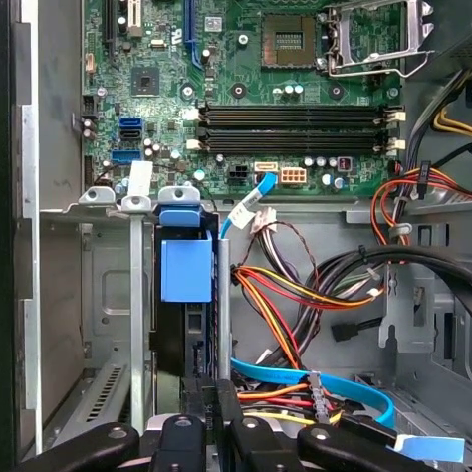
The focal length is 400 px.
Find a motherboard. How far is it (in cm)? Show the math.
Pixel: (212, 90)
Edge pixels: (82, 99), (399, 99)
Apparent size = 399 − 82 = 317 px
Actual size ≈ 25.0 cm
Distance from the camera = focal length × actual size / apparent size = 400 × 25.0 / 317 = 31.5 cm
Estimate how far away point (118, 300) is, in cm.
32.8
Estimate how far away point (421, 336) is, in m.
0.270
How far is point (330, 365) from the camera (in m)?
0.332
